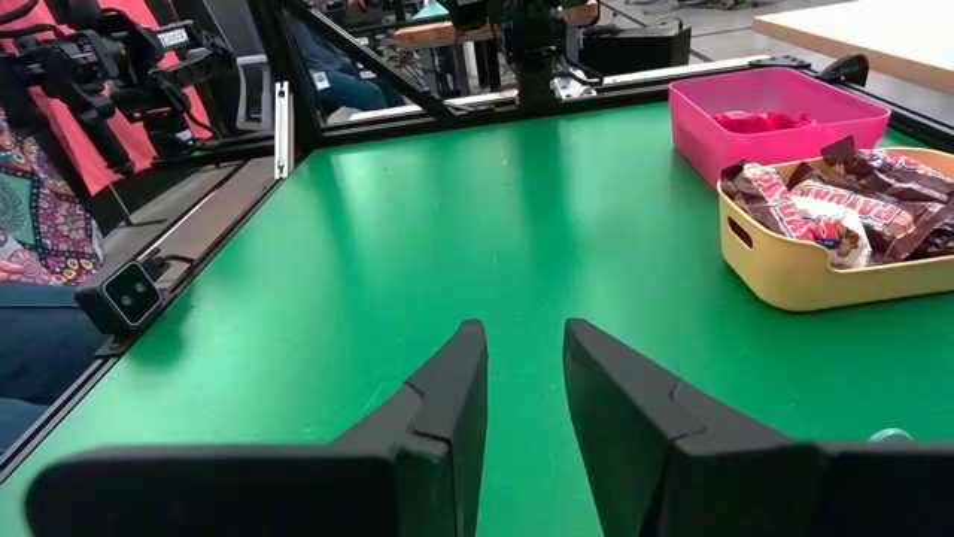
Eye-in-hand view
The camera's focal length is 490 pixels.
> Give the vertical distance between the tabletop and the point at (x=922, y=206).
Its height is 5.5 centimeters.
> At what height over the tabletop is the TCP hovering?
I'd estimate 14.2 centimeters.
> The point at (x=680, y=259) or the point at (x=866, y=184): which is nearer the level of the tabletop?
The point at (x=680, y=259) is lower.
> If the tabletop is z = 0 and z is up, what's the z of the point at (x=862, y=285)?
It's 2.2 centimeters up.
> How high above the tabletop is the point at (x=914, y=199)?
It's 5.3 centimeters up.
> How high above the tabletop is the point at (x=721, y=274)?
Its height is 0.0 centimeters.
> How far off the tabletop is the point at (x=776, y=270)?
It's 3.3 centimeters up.
